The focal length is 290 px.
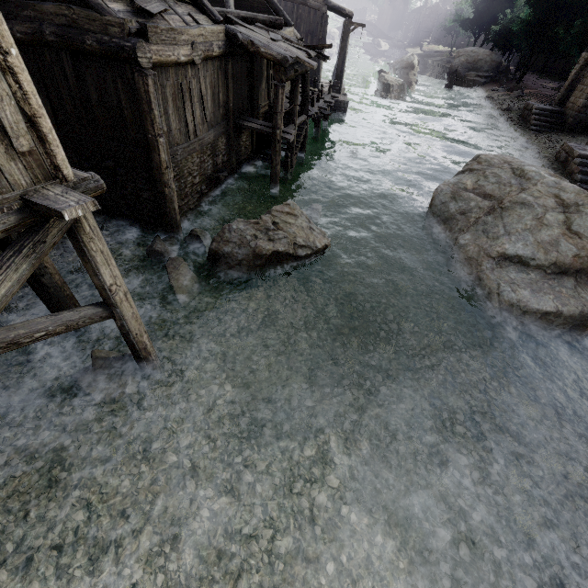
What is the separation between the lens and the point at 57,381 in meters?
6.49

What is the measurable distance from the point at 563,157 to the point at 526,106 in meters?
12.7

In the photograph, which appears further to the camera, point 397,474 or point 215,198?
point 215,198

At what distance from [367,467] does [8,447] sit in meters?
6.98

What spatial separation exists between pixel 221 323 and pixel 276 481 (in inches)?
165

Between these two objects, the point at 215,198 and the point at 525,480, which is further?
the point at 215,198

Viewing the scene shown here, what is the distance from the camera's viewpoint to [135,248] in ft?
31.8

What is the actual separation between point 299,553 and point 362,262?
29.2ft

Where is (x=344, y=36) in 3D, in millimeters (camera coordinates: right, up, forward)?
(3688, 18983, 21656)

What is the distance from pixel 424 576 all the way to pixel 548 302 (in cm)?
796

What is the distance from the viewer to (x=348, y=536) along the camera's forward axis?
17.5 feet

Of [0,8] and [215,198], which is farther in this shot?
[215,198]

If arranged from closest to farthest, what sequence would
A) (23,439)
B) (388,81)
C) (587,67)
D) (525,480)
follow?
(23,439)
(525,480)
(587,67)
(388,81)

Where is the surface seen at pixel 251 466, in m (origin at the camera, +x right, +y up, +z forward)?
(-0.86, -3.48, 5.94)

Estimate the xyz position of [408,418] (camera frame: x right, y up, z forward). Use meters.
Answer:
(2.74, -2.99, 7.05)

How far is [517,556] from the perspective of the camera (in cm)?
534

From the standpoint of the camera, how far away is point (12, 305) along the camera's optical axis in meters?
7.48

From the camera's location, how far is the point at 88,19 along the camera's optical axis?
23.0ft

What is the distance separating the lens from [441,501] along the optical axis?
584cm

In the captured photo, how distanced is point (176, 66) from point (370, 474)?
11.8m

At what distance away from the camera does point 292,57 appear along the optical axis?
1058cm

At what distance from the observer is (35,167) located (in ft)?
11.9

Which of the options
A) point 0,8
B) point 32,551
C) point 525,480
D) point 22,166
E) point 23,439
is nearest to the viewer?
point 22,166
